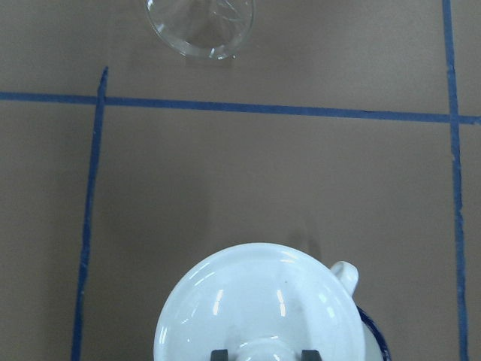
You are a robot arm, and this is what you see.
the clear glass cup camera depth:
0.405 m
